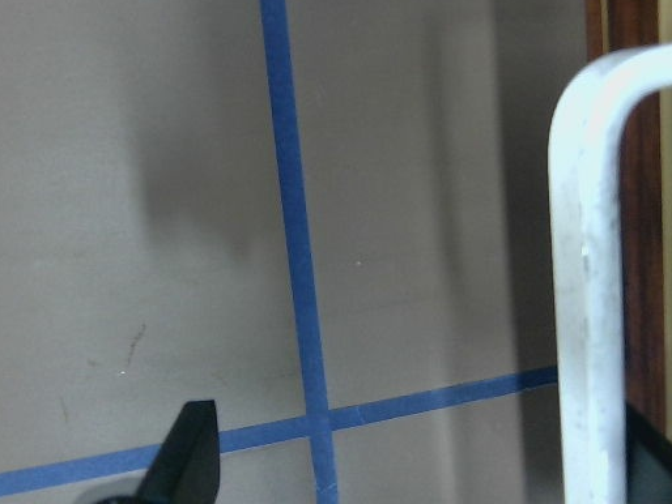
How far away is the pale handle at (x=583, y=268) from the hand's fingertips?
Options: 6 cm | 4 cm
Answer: 6 cm
